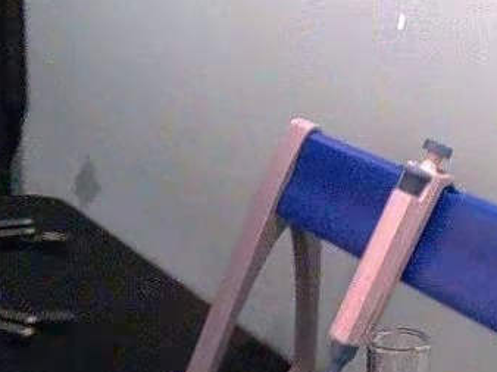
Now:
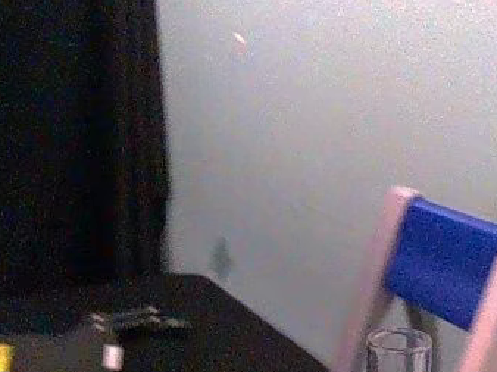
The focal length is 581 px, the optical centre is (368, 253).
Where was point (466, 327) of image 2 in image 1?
[360, 253]
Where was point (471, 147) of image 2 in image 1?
[362, 89]
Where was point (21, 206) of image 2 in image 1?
out of view
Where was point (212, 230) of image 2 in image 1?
[75, 151]
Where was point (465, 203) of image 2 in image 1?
[353, 142]
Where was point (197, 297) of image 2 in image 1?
[58, 222]
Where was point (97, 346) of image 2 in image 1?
out of view
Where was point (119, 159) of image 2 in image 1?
out of view
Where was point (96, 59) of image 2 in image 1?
out of view
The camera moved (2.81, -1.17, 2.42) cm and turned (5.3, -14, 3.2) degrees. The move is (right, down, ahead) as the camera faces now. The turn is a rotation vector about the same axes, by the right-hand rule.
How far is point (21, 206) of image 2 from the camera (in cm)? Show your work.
Match in image 1: out of view, so can't triangulate
Estimated depth ~ 91.0 cm
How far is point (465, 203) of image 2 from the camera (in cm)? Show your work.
Match in image 1: (353, 142)
Lens distortion: small
Without the rotation = (353, 142) rotated by (-5.3, 14, -3.2) degrees = (491, 192)
Disparity in x = 491 - 465 = 26 px
Pixels from centre = 491 - 368 = 123 px
Depth = (focal length * move right - pixels from centre * move ahead) / disparity = (581 * 2.81 - 123 * 2.42) / 26 = (1632.61 - 297.66) / 26 = 1334.95 / 26 = 51.3 cm
